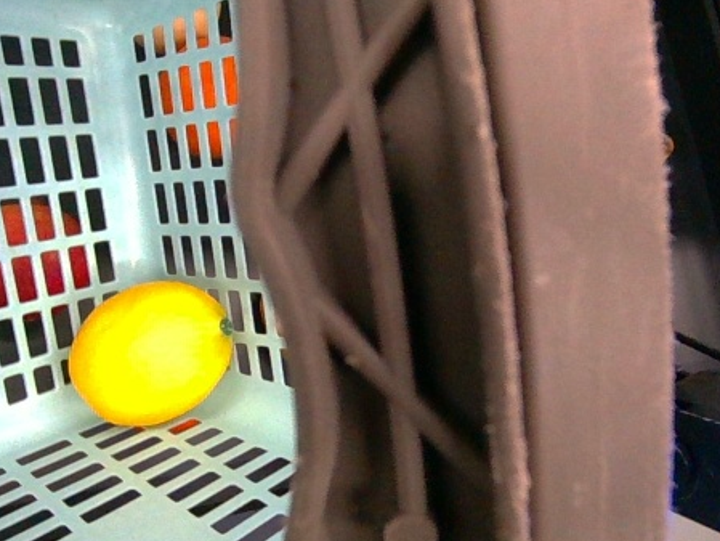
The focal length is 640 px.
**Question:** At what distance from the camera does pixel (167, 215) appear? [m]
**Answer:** 0.328 metres

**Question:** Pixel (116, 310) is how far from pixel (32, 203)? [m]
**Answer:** 0.061 metres

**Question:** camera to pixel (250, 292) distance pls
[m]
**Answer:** 0.306 metres

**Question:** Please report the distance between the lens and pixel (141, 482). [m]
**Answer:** 0.265 metres

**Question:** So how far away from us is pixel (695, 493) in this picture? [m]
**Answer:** 0.296 metres

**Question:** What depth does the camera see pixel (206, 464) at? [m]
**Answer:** 0.272 metres

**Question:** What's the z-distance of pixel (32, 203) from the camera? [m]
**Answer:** 0.294 metres

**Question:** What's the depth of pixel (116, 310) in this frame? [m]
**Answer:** 0.301 metres

